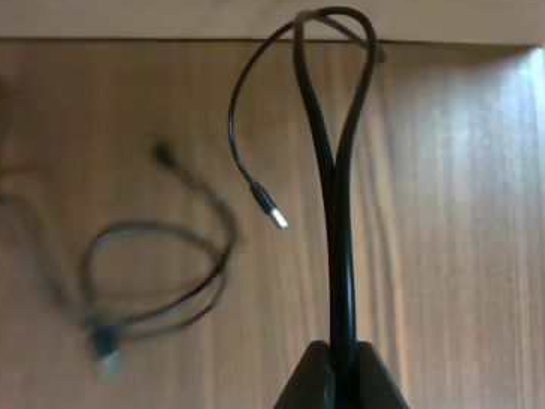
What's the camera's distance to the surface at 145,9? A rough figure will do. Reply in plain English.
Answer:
The surface at 145,9 has a depth from the camera of 0.32 m.
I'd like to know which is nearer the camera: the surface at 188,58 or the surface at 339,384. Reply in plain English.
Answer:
Looking at the surface at 188,58 and the surface at 339,384, what sits nearer the lens is the surface at 339,384.
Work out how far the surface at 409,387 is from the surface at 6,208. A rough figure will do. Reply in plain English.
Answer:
The straight-line distance between the surface at 409,387 and the surface at 6,208 is 0.31 m.
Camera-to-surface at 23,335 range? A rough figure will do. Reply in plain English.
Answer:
The estimated depth of the surface at 23,335 from the camera is 0.35 m.
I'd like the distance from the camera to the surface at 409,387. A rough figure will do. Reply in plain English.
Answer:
The depth of the surface at 409,387 is 0.35 m.
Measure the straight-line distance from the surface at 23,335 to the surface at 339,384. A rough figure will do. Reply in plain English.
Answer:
The segment joining the surface at 23,335 and the surface at 339,384 has a length of 0.32 m.
